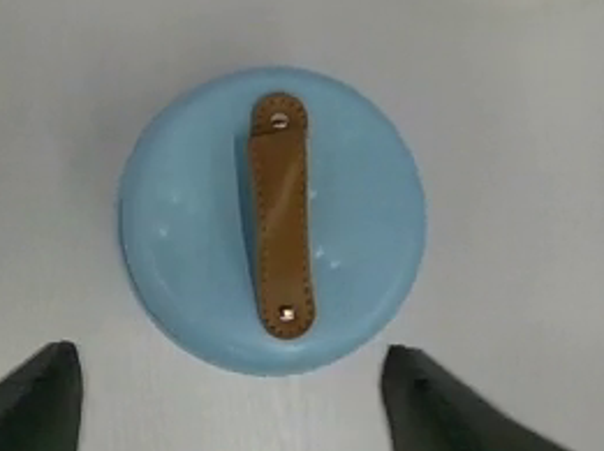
With x increasing to the right across the image, is the x-coordinate of the brown strap seen at (281,119) less than that of the round blue lid seen at (183,188)?
[A] yes
[B] no
[B]
After an up-down flip of the picture, where would the brown strap seen at (281,119) sit relative to the round blue lid seen at (183,188): right or left?
[A] left
[B] right
[B]
Turn the image a quarter turn counterclockwise. Which of the brown strap seen at (281,119) or the round blue lid seen at (183,188) would then be further left?
[A] the brown strap
[B] the round blue lid
[A]
